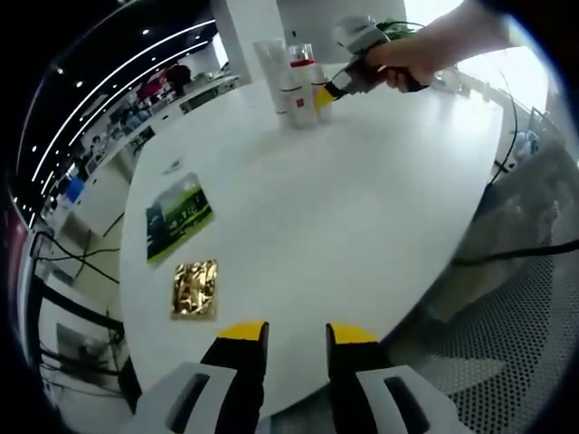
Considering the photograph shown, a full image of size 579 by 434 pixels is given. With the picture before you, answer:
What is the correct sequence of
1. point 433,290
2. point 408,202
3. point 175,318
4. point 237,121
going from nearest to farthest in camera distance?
point 433,290
point 175,318
point 408,202
point 237,121

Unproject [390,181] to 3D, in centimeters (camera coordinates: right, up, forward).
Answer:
(11.2, 6.7, 20.7)

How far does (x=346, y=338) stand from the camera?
8.5cm

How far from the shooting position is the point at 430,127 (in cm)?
27.6

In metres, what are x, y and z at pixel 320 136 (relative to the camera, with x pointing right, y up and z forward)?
(0.037, 0.168, 0.288)

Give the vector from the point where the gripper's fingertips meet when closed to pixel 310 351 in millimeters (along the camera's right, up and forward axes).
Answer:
(12, -38, 4)

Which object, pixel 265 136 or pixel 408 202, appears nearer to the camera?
pixel 408 202

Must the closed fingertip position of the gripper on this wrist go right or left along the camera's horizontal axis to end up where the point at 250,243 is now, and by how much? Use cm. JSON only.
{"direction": "left", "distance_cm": 4.7}

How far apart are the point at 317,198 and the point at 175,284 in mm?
190

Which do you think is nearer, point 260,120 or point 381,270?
point 381,270

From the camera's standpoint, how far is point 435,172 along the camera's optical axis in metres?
0.20

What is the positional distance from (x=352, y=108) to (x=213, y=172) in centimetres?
32.8

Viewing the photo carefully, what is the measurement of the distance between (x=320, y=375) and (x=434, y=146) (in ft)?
1.17

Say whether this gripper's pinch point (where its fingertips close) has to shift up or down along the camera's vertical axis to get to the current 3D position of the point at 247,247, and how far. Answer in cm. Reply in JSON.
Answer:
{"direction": "up", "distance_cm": 3.9}

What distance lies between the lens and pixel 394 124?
288mm

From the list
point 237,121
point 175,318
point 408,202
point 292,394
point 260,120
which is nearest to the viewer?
point 292,394

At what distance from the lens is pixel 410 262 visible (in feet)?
0.49

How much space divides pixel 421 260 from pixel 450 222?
67 millimetres

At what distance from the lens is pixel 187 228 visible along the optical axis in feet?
0.73

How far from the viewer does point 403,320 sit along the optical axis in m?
0.13

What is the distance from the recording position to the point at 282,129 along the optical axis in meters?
0.33

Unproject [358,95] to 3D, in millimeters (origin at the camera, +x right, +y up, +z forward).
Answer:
(167, 391, 405)

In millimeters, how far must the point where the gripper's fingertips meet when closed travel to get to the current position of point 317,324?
30

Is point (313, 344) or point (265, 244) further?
point (265, 244)

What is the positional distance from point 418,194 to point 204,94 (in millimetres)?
3383

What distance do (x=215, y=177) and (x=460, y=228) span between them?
344mm

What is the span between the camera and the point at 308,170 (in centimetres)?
24.0
